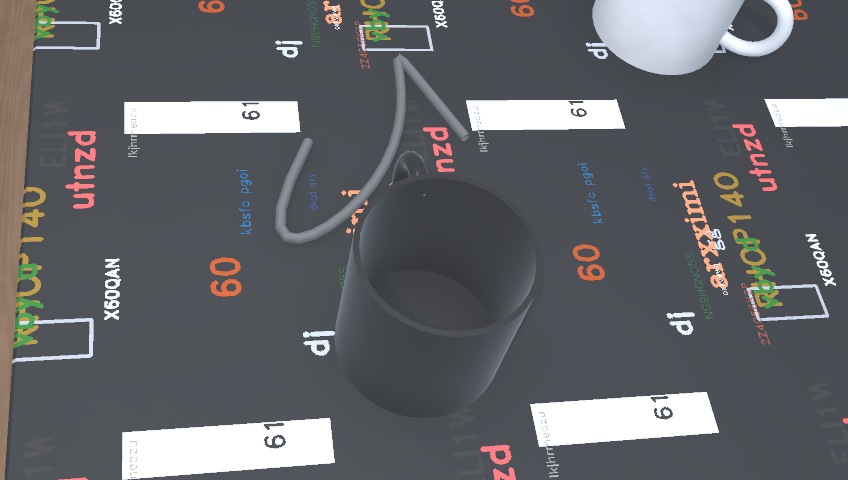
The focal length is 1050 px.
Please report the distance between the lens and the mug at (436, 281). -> around 23.4in
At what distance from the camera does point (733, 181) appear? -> around 26.7in
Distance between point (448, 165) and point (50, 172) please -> around 9.1in
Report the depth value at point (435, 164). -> around 25.4in
